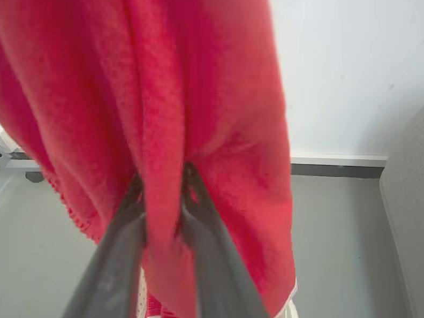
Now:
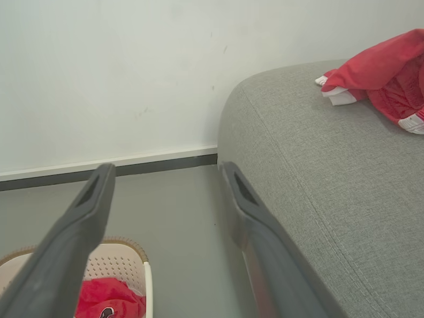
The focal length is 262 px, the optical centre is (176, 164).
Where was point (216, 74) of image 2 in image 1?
[404, 69]
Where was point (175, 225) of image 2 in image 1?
[306, 248]
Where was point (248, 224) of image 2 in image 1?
on the gripper
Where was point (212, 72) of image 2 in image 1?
[399, 66]
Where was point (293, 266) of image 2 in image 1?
on the gripper
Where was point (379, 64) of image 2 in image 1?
out of view
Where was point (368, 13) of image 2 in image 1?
out of view
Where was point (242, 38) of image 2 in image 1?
out of view
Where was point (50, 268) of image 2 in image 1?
on the gripper
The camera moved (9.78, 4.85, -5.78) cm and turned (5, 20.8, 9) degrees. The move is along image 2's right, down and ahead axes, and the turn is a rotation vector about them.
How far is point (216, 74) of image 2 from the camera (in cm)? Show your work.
In image 1: (404, 69)
Lens distortion: too large to triangulate
Depth by eye ≈ 66.2 cm
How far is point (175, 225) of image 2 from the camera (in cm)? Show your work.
In image 1: (306, 248)
Lens distortion: small
Without the rotation = (306, 248) rotated by (-5, -20.8, -9) degrees = (216, 251)
Parallax in x = 216 − 175 = 41 px
Pixels from centre = 216 − 176 = 40 px
Depth = (focal length × move right − pixels from centre × move ahead) ÷ parallax = (262 × 9.78 − 40 × (-5.78)) ÷ 41 = (2562.36 − (-231.2)) ÷ 41 = 2793.56 ÷ 41 = 68.1 cm
